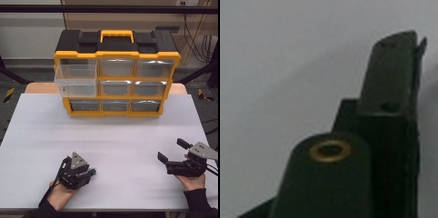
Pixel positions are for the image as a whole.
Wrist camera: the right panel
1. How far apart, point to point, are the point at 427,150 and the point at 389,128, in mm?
41 mm
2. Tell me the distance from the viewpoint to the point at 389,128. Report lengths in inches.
2.9 in
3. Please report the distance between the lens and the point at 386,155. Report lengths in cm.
7.4 cm
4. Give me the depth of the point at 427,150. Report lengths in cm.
11.1 cm
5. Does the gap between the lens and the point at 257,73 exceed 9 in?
no
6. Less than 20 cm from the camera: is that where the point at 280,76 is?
yes
